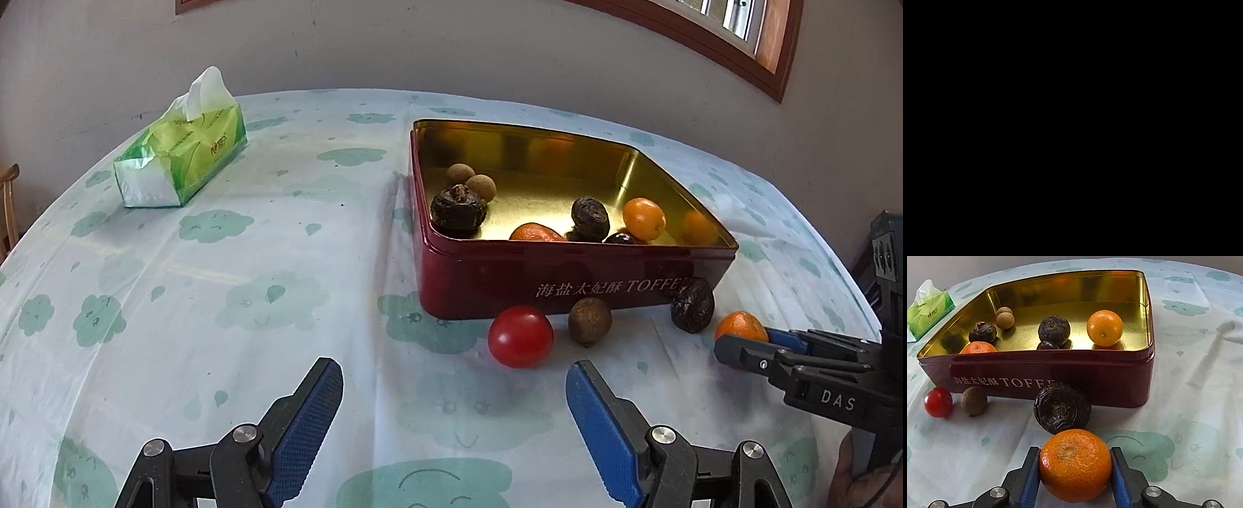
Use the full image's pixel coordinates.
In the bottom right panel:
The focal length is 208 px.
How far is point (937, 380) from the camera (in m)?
0.192
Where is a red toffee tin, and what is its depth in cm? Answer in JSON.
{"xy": [1110, 387], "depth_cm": 13.9}
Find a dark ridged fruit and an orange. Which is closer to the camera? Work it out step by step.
Dark ridged fruit: at (1061, 407), depth ≈ 13.2 cm
Orange: at (1075, 465), depth ≈ 9.7 cm
Depths: 9.7 < 13.2
Closer to the camera: orange
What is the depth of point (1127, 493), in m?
0.077
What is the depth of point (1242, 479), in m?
0.096
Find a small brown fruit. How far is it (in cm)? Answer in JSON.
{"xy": [974, 401], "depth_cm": 16.3}
